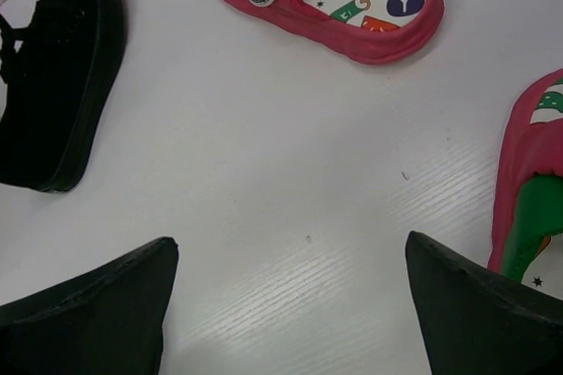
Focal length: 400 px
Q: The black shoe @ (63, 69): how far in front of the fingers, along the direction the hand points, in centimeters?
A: 25.8 cm
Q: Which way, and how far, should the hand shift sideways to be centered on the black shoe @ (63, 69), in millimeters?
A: 227 mm left
